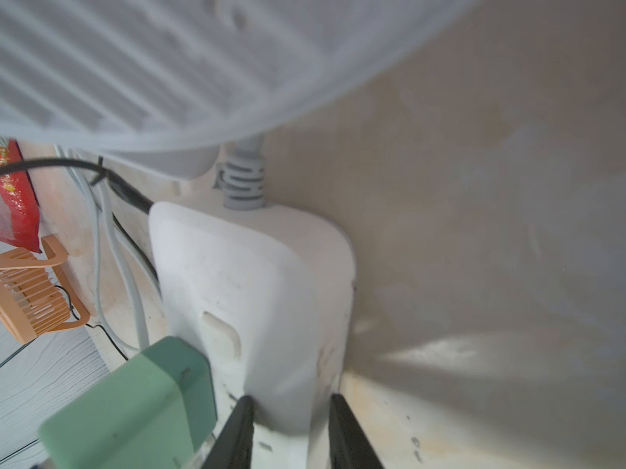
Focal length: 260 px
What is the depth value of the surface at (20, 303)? About 0.344 meters
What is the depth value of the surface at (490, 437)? About 0.070 meters
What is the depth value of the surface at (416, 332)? About 0.071 meters
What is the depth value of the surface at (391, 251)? About 0.066 meters
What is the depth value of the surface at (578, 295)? About 0.049 meters
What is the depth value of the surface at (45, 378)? About 0.534 meters
